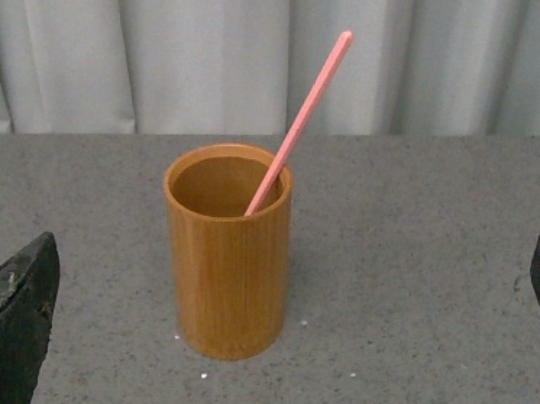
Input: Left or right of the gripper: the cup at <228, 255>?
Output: left
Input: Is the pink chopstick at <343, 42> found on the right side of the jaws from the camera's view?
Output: yes
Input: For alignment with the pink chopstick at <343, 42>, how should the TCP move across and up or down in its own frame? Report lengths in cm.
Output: 5.8 centimeters to the right and 6.9 centimeters down
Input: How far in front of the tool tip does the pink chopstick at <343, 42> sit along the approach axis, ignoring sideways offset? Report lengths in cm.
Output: ~25.8 centimeters
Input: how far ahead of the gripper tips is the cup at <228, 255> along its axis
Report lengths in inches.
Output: ~7.3 inches
